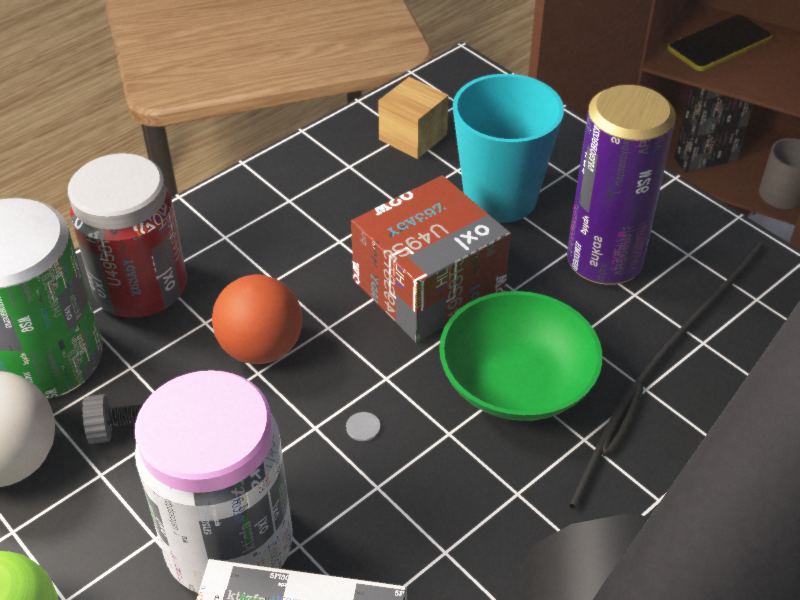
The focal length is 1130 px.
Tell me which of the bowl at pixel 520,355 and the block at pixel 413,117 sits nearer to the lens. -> bowl
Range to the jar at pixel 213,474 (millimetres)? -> 533
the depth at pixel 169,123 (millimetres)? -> 1548
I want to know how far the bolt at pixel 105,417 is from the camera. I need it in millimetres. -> 674
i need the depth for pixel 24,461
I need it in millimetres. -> 634
